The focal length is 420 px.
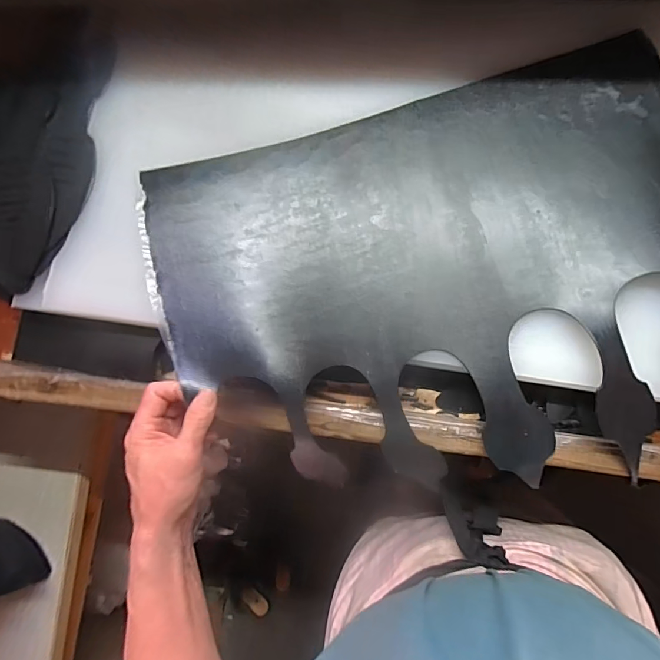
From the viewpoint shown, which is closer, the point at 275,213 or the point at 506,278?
the point at 506,278

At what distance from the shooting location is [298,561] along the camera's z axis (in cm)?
132.7

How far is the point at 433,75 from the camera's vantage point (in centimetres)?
47.2

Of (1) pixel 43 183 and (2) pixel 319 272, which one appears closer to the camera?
(2) pixel 319 272

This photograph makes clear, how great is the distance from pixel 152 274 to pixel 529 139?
1.364ft

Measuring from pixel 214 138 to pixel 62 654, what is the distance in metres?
0.823

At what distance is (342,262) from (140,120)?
318 millimetres

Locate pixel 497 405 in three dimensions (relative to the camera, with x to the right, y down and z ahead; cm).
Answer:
(16.7, 7.5, 40.3)

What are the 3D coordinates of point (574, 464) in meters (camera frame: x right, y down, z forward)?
(0.246, 0.135, 0.397)

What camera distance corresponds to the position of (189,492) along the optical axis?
36.7cm

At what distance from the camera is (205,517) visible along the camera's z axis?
1187mm

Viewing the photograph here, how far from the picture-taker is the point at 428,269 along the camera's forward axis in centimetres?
43.1

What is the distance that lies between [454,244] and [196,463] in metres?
0.322

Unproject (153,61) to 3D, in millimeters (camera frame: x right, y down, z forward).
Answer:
(-218, -339, 563)

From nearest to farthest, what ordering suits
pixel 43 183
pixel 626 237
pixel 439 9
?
pixel 626 237 → pixel 439 9 → pixel 43 183

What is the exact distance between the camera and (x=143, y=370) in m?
0.521

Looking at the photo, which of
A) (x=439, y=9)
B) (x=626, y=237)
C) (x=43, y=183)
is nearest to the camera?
(x=626, y=237)

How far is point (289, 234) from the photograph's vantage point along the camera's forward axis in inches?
18.50

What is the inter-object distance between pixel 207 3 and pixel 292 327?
1.353ft

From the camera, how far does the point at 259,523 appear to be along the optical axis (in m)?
1.357

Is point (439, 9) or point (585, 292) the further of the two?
point (439, 9)

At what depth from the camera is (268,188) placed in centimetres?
48.3

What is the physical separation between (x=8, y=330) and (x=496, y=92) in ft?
2.154
